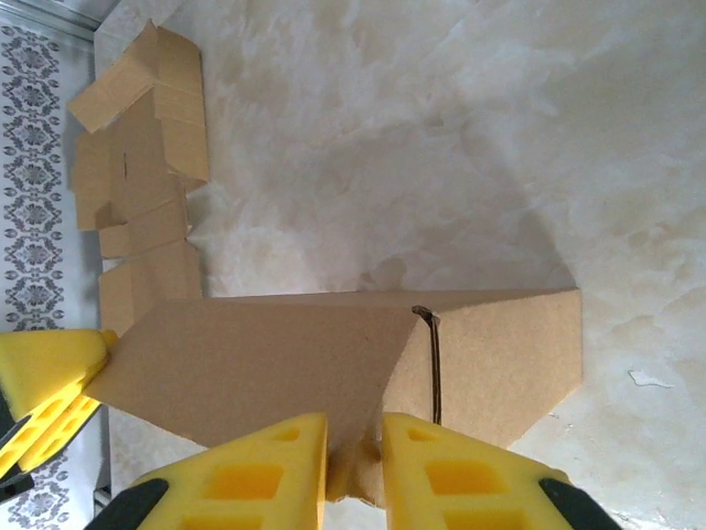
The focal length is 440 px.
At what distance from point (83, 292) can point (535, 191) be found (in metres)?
0.688

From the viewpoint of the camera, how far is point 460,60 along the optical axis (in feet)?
0.884

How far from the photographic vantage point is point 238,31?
42.0 centimetres

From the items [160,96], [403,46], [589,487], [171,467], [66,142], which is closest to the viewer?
[171,467]

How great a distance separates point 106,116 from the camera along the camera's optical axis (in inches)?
23.19

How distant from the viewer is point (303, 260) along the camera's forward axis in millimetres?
361

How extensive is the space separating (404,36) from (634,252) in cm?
20.2

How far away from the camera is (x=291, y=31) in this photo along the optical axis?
0.370 meters

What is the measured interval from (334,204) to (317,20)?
0.503 ft

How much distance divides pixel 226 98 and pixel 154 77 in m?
0.070

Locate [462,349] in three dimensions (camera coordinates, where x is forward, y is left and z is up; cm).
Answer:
(12.4, -3.1, -2.3)

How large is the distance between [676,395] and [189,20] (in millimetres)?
553

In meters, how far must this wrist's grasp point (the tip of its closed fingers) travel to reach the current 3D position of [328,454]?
0.008

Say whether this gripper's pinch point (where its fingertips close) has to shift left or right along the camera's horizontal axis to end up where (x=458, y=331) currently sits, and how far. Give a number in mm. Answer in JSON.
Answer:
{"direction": "right", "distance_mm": 29}

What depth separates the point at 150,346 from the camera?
177 mm

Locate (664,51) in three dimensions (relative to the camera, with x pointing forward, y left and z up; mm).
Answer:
(202, -146, 103)

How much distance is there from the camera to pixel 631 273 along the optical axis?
0.692ft

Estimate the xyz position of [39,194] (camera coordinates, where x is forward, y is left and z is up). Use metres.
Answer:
(0.642, 0.470, 0.112)

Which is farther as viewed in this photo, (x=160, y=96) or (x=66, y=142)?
(x=66, y=142)

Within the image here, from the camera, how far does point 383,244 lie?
1.011 ft

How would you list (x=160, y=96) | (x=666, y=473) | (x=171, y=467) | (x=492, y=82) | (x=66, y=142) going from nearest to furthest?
(x=171, y=467), (x=666, y=473), (x=492, y=82), (x=160, y=96), (x=66, y=142)

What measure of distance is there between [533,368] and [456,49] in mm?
205

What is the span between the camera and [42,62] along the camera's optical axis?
659mm

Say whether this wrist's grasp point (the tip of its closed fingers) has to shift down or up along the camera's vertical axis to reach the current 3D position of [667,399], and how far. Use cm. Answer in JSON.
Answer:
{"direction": "down", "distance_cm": 2.5}

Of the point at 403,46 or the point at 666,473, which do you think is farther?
the point at 403,46

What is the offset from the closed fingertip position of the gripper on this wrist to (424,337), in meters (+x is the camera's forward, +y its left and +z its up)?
(0.018, -0.018, 0.018)
